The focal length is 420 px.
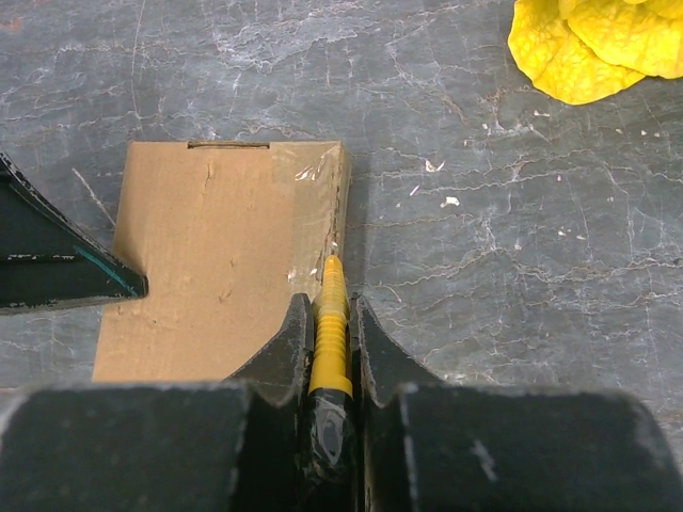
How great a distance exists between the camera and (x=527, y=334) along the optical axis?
23.1 centimetres

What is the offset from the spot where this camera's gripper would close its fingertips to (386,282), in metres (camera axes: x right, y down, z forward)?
(0.030, -0.003, 0.097)

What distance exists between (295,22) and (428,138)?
124 millimetres

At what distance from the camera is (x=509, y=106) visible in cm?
25.4

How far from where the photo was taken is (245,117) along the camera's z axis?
0.28 meters

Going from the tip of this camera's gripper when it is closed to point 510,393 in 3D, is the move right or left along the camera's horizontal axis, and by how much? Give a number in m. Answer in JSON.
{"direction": "right", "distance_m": 0.016}

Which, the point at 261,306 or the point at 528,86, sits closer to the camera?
the point at 261,306

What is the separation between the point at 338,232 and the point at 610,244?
0.505 ft

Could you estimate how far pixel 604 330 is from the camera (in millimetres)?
227

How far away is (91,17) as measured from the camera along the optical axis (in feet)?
1.00

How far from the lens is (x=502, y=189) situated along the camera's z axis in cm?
24.6

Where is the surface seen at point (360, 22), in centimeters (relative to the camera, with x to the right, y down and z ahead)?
(1.4, -15.6, 27.6)

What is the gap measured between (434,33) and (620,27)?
106 mm

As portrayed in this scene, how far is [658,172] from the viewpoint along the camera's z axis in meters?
0.24

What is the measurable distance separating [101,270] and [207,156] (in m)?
0.08

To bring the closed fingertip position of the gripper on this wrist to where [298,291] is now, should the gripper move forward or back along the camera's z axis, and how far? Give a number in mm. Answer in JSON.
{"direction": "forward", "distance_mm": 67}

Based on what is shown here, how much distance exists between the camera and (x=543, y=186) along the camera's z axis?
0.799ft

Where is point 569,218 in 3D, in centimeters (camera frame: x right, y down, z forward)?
(13.2, -2.2, 23.9)

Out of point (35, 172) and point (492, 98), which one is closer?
point (492, 98)

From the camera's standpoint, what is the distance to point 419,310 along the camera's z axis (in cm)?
24.1

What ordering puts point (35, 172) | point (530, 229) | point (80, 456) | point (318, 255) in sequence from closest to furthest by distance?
point (80, 456), point (318, 255), point (530, 229), point (35, 172)

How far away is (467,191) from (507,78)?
0.08 meters

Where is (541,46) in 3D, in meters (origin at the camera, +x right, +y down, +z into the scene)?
(0.120, -0.125, 0.246)

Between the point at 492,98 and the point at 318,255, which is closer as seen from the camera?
the point at 318,255

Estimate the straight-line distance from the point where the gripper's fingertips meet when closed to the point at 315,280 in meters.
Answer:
0.07

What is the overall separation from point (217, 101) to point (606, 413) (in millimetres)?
292

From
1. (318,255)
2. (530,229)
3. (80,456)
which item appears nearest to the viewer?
(80,456)
